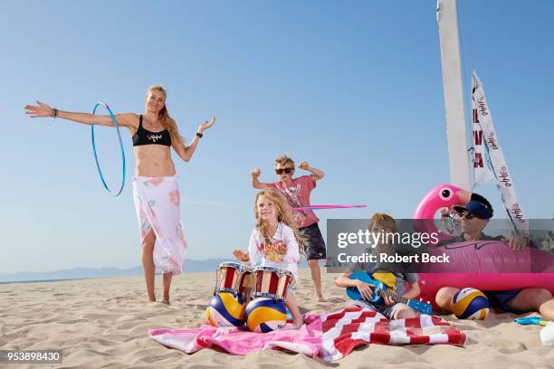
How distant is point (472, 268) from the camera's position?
184 inches

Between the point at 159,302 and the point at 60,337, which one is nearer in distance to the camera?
the point at 60,337

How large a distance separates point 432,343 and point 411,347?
15cm

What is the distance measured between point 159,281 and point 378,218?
7986 mm

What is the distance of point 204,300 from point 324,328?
260 centimetres

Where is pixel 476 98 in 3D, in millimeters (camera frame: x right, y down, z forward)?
(2679, -1160, 6570)

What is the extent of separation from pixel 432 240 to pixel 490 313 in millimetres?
881

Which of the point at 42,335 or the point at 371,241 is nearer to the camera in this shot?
the point at 42,335

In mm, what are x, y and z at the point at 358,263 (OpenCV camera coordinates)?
(760, 735, 4543)

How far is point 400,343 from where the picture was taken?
3.16 m

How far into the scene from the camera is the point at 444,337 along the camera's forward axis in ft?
10.4

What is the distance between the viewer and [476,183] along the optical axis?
6.29 metres

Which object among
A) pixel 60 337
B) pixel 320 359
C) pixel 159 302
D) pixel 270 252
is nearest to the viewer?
pixel 320 359

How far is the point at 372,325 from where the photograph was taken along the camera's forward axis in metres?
3.72

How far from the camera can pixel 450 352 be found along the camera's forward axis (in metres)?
2.96

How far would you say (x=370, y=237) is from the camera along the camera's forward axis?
4602 millimetres

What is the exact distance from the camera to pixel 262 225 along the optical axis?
4.44 metres

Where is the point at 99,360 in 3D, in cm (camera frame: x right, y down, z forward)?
(-109, 108, 300)

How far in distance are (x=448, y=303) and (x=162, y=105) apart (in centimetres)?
375

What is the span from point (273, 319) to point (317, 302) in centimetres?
187

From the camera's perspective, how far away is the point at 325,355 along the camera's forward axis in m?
3.03

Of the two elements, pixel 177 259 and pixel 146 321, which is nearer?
pixel 146 321

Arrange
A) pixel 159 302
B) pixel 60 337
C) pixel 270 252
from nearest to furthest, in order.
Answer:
pixel 60 337 → pixel 270 252 → pixel 159 302
